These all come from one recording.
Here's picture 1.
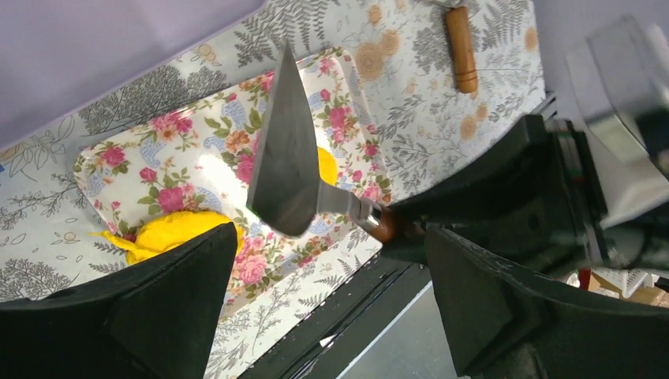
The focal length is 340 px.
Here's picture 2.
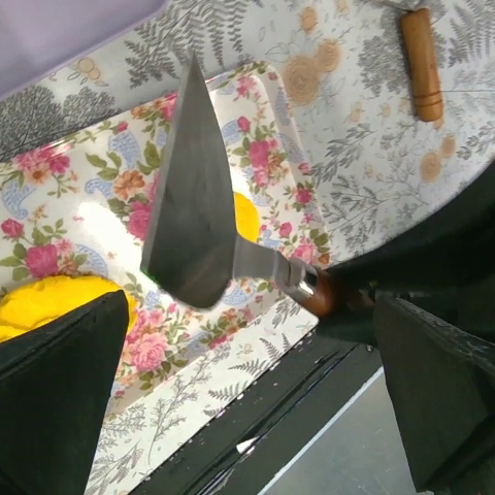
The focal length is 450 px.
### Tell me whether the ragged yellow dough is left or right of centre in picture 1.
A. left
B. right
A

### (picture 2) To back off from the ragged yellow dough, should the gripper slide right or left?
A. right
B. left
A

